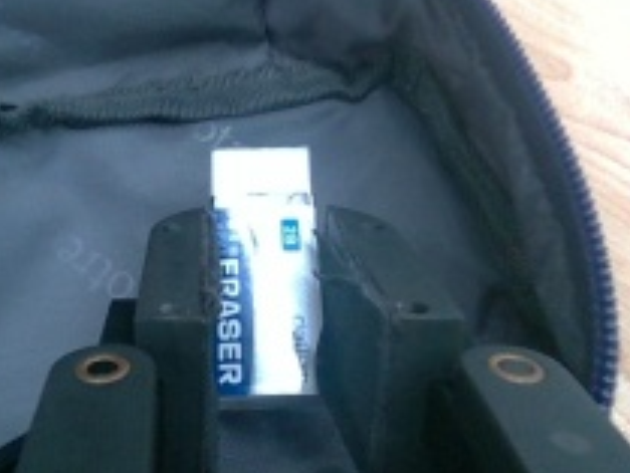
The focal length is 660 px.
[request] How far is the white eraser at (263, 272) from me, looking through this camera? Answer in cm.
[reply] 9.6 cm
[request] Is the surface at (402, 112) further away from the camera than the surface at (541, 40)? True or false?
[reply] false
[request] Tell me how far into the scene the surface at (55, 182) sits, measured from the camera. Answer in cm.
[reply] 13.1 cm
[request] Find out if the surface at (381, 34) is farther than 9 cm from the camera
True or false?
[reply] true
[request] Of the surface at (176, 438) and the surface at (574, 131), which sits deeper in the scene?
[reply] the surface at (574, 131)
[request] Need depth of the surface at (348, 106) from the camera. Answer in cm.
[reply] 14.9 cm
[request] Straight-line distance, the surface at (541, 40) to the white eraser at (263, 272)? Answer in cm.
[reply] 11.3 cm
